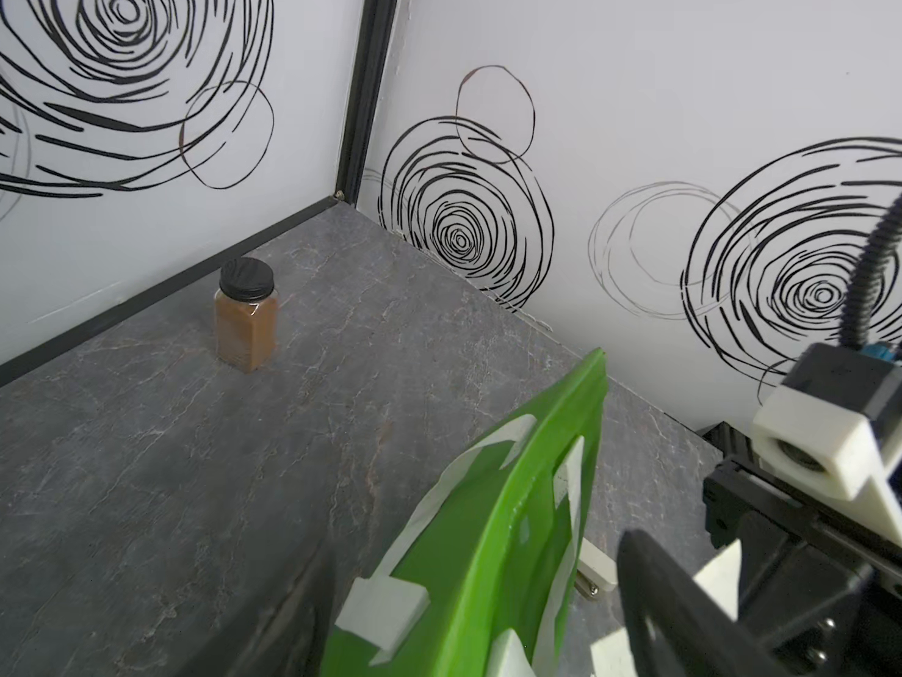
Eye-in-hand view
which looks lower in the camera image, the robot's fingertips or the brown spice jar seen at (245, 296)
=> The robot's fingertips.
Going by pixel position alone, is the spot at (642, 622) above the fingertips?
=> No.
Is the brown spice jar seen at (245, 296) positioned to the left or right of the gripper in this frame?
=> Left.
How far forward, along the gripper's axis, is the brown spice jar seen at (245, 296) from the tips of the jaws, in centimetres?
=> About 26.9 cm.
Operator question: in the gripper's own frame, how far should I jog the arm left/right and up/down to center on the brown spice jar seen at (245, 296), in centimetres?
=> Left: 20.2 cm; down: 5.6 cm.
